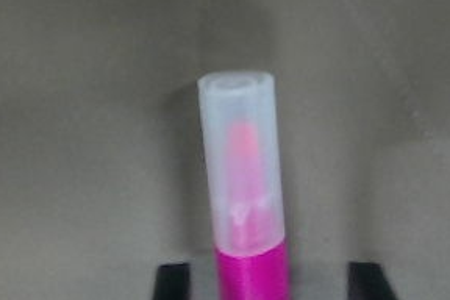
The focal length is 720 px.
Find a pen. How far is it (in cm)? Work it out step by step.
Location: (236, 99)
Endpoints: (216, 248), (284, 243)
Apparent size = sqrt((284 - 216)^2 + (248 - 243)^2) = 68 px
Physical size: about 1.4 cm
Depth = focal length * physical size / apparent size = 720 * 1.4 / 68 = 14.8 cm
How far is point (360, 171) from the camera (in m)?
0.156
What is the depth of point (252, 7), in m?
0.150
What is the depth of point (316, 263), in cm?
16.3
